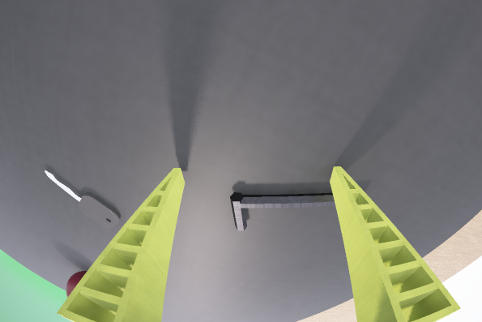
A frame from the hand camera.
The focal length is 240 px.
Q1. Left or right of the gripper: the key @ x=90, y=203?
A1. Left.

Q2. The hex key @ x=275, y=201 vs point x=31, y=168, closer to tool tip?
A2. The hex key @ x=275, y=201.

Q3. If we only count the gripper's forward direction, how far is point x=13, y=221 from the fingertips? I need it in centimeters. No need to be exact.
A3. 1 centimetre.

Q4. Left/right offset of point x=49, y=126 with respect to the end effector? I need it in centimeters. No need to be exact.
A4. 10 centimetres to the left.

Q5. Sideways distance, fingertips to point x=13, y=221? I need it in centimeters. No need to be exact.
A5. 30 centimetres to the left.

